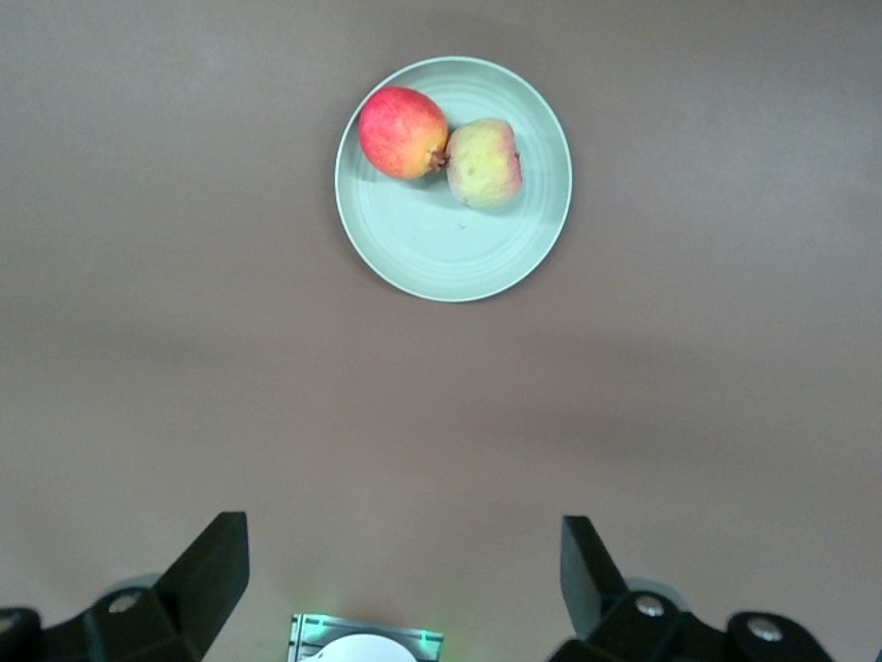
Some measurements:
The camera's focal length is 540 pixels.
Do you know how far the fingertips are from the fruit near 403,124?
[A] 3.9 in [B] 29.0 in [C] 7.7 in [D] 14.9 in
D
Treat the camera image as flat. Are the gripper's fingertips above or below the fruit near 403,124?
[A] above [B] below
B
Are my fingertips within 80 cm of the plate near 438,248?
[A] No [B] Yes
B
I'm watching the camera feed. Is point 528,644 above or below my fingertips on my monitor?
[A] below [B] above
A
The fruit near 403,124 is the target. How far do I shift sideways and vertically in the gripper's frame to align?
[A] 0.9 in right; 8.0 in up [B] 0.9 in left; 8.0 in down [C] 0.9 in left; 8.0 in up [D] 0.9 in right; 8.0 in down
C
